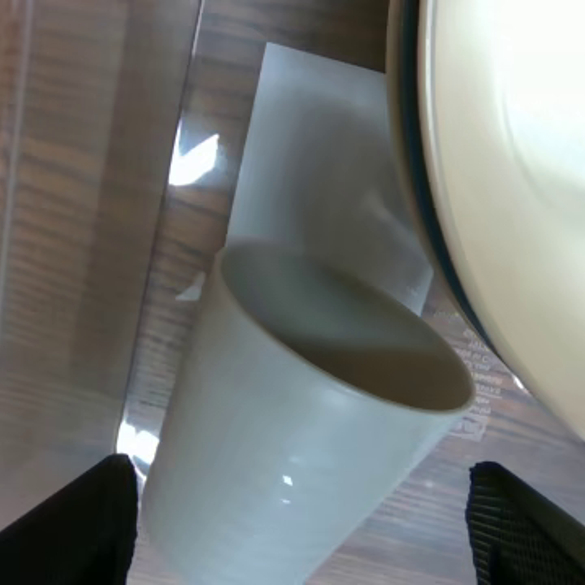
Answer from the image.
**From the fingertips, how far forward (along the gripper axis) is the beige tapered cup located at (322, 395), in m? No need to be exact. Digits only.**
0.02

